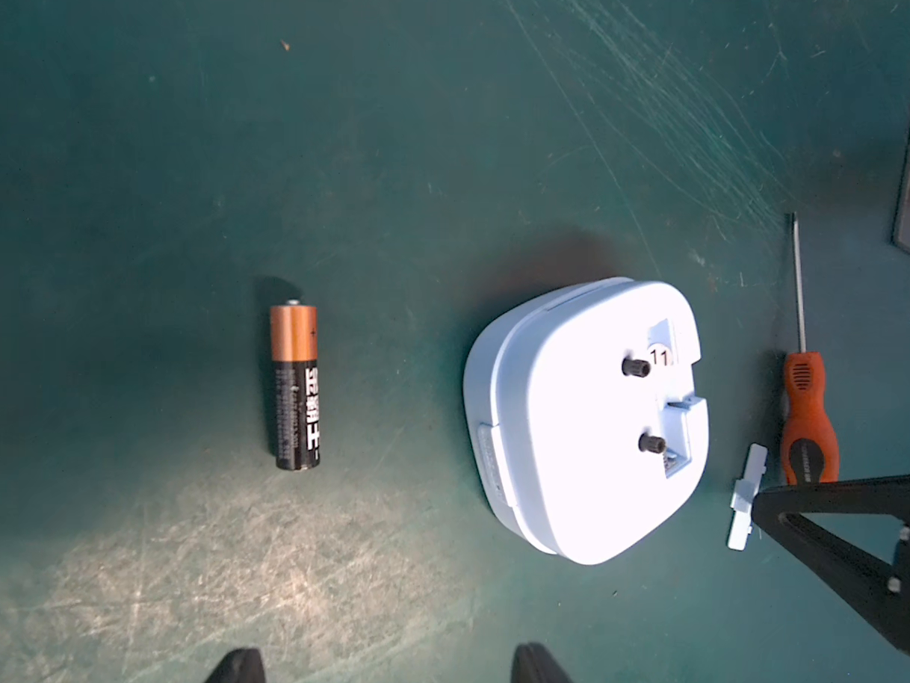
What's the move from fingertips to the battery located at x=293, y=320, per gripper axis?
a) right: 3.0 cm, up: 3.0 cm, forward: 8.0 cm b) left: 3.0 cm, down: 3.0 cm, forward: 8.0 cm c) right: 3.0 cm, down: 3.0 cm, forward: 8.0 cm d) left: 3.0 cm, up: 3.0 cm, forward: 8.0 cm
Answer: d
Is the screwdriver found on the right side of the jaws from the camera's view?
a) Yes b) No
Answer: a
Still short of the screwdriver after the jaws advance 40 cm straight ahead?
a) Yes b) No
Answer: b
